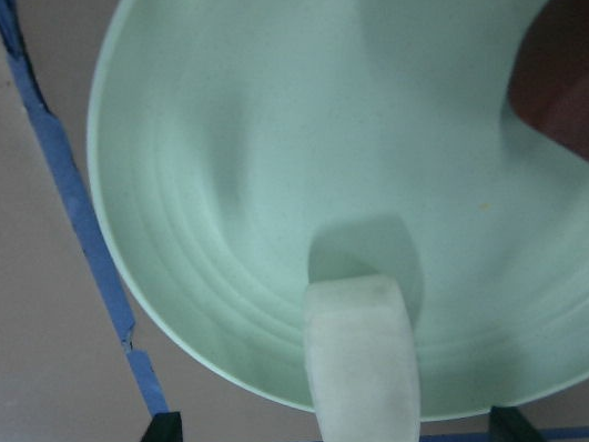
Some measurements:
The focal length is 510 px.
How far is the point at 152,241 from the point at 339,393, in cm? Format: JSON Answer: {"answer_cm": 7.8}
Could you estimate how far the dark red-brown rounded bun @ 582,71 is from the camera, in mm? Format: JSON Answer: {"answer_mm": 115}
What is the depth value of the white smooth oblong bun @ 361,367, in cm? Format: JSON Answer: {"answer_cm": 16.6}
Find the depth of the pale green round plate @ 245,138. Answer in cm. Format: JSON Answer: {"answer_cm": 15.4}
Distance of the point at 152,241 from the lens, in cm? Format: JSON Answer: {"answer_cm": 16.1}
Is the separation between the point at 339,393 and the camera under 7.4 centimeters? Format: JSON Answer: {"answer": false}
